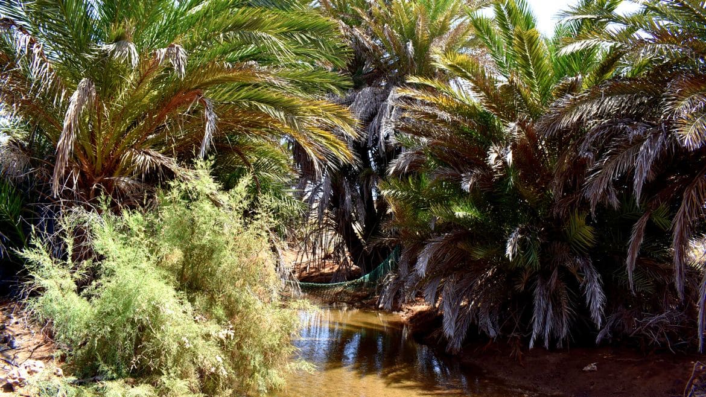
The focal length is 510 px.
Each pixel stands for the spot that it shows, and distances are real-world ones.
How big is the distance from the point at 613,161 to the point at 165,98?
5.60 m

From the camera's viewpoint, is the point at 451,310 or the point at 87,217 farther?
the point at 451,310

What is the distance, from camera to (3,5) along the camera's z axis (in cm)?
568

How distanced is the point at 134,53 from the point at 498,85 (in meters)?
5.18

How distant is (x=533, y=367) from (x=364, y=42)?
10.1 m

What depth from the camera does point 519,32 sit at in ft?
24.7

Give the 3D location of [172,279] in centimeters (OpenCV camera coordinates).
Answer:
(-185, 83, 519)

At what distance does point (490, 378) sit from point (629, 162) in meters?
3.65

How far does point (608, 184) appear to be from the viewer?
632cm

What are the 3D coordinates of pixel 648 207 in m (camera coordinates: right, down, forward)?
(3.74, 0.12, 6.42)

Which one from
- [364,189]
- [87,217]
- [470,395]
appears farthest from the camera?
[364,189]

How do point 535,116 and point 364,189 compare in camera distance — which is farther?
point 364,189

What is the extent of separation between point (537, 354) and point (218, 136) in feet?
19.2

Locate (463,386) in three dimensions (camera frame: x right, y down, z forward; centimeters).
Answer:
(154, 262, 707)

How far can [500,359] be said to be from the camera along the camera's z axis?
7965 mm

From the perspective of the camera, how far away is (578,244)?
7.23 metres

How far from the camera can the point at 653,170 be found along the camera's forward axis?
6.33 metres

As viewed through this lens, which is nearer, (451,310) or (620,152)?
(620,152)

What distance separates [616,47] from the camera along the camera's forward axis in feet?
22.1

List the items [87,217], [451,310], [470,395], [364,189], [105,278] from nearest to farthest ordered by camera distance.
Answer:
[105,278] < [87,217] < [470,395] < [451,310] < [364,189]

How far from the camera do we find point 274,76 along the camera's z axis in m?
6.86

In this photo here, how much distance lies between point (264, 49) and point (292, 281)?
10.7 feet

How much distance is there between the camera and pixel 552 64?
329 inches
